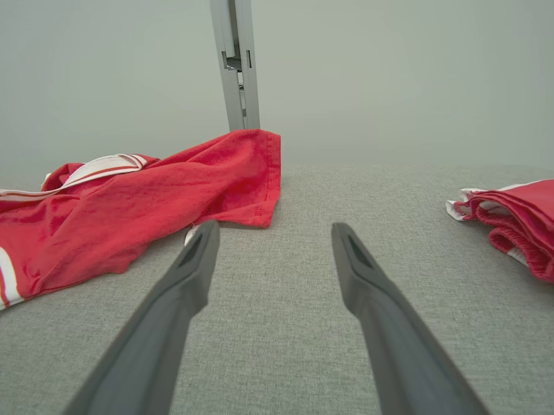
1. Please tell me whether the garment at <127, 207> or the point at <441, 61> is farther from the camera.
point at <441, 61>
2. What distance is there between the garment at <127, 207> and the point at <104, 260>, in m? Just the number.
0.049
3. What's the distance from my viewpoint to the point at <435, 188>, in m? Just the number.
0.350
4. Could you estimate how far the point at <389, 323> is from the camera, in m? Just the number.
0.070
